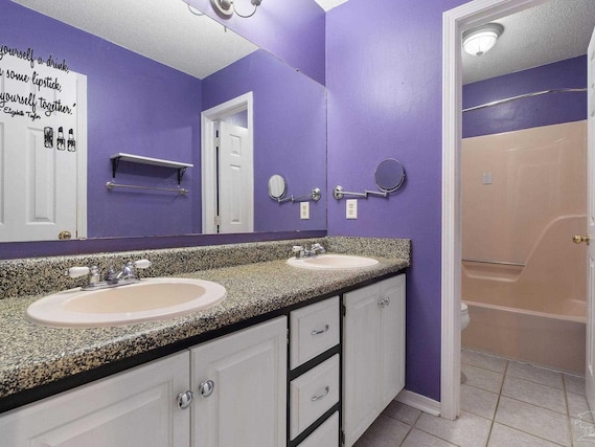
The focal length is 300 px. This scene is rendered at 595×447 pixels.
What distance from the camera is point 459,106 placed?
58.3 inches

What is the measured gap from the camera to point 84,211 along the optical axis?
1.00m

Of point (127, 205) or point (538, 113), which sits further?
point (538, 113)

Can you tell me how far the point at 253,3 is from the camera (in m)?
1.47

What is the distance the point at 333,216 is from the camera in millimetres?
1951

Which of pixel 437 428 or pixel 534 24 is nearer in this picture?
pixel 437 428

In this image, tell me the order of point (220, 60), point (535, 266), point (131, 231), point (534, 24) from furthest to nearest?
1. point (535, 266)
2. point (534, 24)
3. point (220, 60)
4. point (131, 231)

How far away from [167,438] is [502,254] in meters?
3.03

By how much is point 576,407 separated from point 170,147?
236 centimetres

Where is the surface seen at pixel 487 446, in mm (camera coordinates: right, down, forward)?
(820, 960, 1295)

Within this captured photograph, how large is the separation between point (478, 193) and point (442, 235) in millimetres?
1745

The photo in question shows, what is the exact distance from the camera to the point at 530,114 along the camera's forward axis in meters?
2.68

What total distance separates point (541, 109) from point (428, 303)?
2.30 m

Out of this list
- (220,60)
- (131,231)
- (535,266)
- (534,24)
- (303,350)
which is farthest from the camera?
(535,266)

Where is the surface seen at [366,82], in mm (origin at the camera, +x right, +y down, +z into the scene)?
(407, -830, 1773)

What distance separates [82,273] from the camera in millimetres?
843

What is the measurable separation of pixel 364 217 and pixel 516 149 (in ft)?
6.23

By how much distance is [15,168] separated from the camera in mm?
868

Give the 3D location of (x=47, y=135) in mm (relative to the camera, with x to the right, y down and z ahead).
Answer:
(-762, -268, 925)

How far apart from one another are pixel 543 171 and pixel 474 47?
121 centimetres

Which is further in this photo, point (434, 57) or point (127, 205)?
point (434, 57)

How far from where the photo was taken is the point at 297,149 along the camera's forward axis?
6.01 feet

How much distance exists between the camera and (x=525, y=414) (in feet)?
4.96
